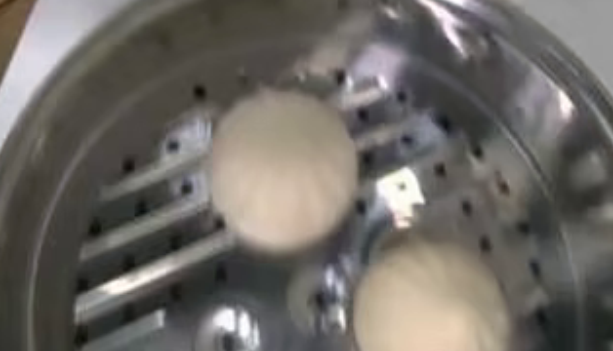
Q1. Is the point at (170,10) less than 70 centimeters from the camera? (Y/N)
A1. Y.

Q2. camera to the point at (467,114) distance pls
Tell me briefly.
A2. It's 35.4 centimeters away.

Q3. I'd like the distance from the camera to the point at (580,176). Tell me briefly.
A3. 31.4 centimeters, roughly.

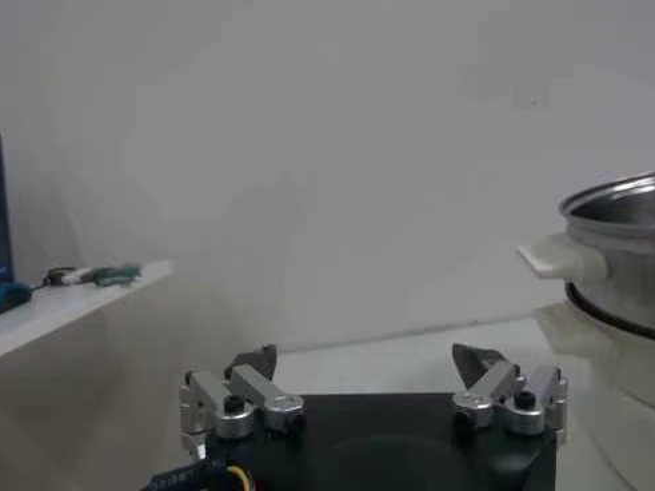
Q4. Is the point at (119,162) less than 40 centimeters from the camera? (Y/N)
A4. N.

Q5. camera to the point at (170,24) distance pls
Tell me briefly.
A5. It's 69.6 centimeters away.

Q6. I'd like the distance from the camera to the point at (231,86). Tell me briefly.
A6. 69.9 centimeters, roughly.

